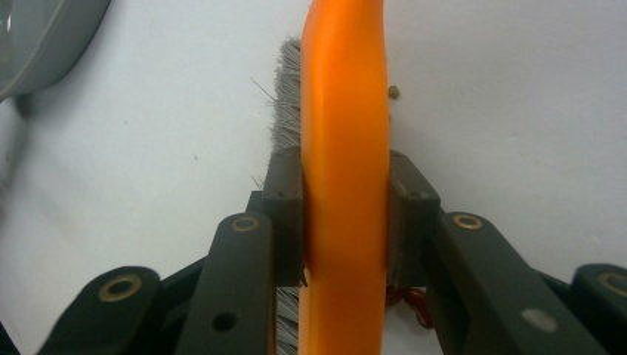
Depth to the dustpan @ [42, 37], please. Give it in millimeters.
197 millimeters
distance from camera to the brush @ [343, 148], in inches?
2.8 inches
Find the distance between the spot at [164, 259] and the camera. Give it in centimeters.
17.9 centimeters
